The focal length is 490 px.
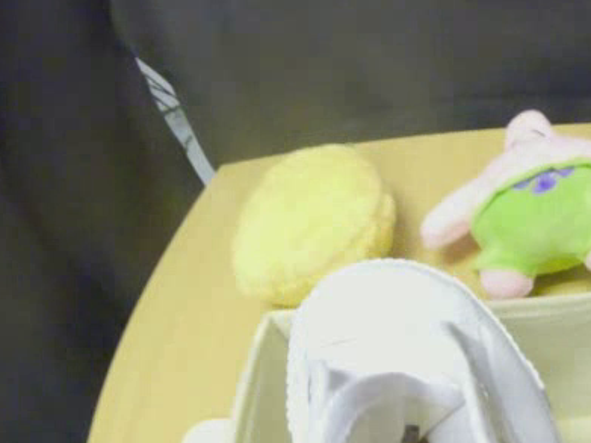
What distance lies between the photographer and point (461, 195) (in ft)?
1.354

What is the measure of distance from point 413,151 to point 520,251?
1.119ft

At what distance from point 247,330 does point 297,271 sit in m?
0.167

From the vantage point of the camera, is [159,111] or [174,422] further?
[159,111]

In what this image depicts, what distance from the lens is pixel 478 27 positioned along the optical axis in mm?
621

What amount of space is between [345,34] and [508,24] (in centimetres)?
23.8

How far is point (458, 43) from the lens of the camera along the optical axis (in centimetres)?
64.9

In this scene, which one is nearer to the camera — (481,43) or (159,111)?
(481,43)

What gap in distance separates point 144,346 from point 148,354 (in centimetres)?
2.1

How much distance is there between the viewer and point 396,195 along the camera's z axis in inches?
23.37

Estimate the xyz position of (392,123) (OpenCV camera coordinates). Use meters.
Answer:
(0.147, -0.181, 0.789)

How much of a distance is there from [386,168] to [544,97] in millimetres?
270

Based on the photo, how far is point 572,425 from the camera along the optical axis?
27.6 centimetres

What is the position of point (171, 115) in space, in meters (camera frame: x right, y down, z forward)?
(-0.262, -0.226, 0.928)

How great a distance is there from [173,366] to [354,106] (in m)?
0.512

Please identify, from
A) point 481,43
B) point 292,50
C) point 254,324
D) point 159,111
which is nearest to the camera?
point 254,324

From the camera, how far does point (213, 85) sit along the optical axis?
2.821ft

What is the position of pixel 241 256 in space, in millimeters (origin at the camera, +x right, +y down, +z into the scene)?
(-52, 34, 461)

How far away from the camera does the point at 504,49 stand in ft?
2.055

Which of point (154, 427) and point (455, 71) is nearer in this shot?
point (154, 427)

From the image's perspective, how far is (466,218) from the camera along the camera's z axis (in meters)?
0.404

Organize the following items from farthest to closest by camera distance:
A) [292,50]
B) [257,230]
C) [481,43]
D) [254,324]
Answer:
[292,50] > [481,43] > [254,324] > [257,230]

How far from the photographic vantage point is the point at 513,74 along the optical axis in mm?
648
